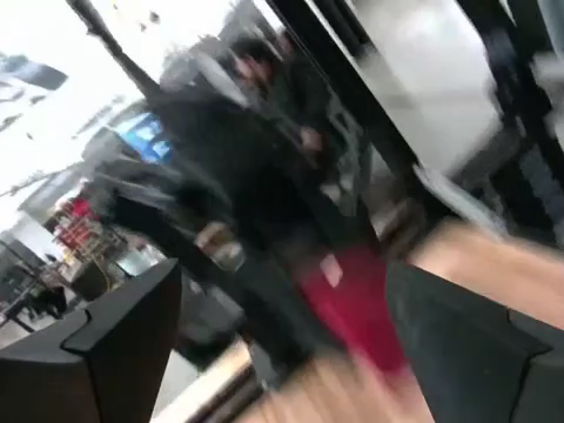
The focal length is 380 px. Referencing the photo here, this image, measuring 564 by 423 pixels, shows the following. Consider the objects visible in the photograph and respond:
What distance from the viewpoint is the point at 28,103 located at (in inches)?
120.31

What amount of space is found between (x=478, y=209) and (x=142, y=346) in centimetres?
64.0

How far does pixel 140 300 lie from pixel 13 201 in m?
3.723

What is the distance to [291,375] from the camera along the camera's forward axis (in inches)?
25.72

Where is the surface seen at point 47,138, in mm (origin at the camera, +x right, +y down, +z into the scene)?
(-2009, -630, 3115)

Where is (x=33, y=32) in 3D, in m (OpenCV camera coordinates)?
(-2.033, -1.467, 2.961)

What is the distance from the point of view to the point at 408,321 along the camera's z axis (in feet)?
0.314

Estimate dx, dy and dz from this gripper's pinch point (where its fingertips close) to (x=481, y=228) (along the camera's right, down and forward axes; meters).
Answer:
(0.313, 0.007, 0.515)

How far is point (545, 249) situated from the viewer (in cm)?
51.7

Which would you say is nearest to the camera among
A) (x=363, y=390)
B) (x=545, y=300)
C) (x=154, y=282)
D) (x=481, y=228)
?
(x=154, y=282)

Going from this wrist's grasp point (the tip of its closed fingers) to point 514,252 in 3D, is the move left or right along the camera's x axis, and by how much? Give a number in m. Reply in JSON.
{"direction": "right", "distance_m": 0.319}

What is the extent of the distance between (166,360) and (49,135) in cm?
368.3

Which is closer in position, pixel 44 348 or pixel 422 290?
pixel 44 348

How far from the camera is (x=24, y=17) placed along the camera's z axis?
2.890 metres

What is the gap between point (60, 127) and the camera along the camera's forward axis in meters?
3.147

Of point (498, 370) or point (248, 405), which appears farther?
point (248, 405)

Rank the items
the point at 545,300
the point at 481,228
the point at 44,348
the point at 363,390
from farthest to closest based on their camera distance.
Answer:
1. the point at 481,228
2. the point at 363,390
3. the point at 545,300
4. the point at 44,348

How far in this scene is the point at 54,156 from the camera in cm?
313.8

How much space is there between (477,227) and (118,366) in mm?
665

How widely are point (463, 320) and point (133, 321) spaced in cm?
6.2

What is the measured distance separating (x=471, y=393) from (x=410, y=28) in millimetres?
3099

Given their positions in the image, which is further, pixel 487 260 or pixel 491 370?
pixel 487 260

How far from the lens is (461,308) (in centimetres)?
7.6

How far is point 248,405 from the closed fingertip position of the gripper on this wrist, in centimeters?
64.8

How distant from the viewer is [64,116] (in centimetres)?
315.4

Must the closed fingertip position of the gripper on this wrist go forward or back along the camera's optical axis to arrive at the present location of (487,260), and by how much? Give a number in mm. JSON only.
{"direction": "forward", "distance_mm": 458}

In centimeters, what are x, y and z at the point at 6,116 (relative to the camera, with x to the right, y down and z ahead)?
(-230.0, -79.1, 300.4)
